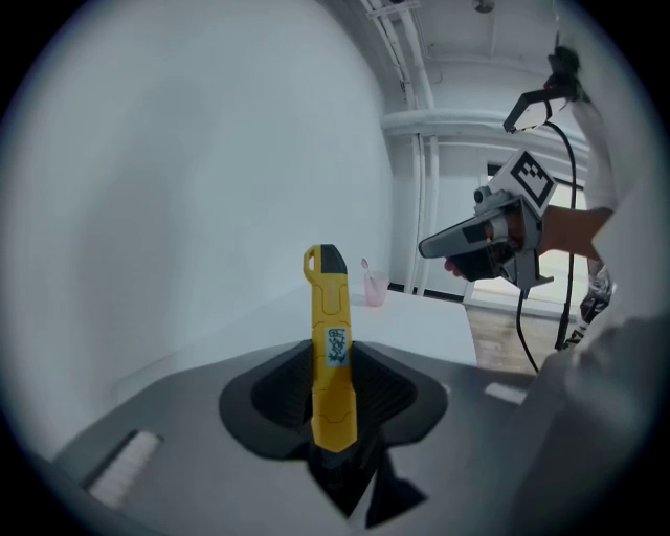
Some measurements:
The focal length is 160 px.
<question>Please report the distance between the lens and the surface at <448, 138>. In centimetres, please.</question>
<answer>97.7cm</answer>
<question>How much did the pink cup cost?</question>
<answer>I can't tell its price from the photo.</answer>
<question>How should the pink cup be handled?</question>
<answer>Grip it gently around its sides and keep it upright so the item inside doesn't fall out.</answer>
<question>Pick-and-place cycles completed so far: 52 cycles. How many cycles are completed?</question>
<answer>52 pick-and-place cycles have been completed.</answer>
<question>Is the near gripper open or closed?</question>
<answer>Closed on an object</answer>
